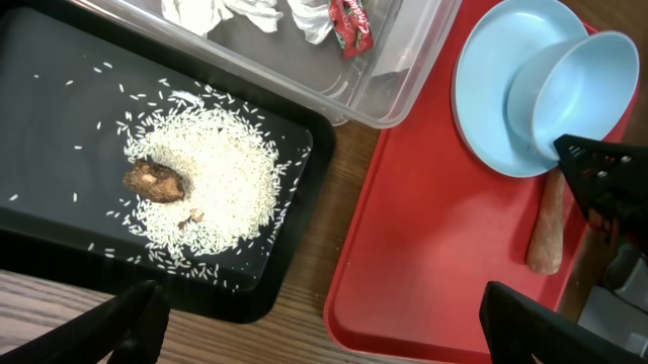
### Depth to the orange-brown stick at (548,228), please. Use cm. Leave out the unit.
37.1

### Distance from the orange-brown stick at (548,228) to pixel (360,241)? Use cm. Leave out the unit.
22.2

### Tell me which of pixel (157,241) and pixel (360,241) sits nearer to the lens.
pixel (157,241)

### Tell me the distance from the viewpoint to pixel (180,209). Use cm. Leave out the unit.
28.0

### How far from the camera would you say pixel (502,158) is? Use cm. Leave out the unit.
36.1

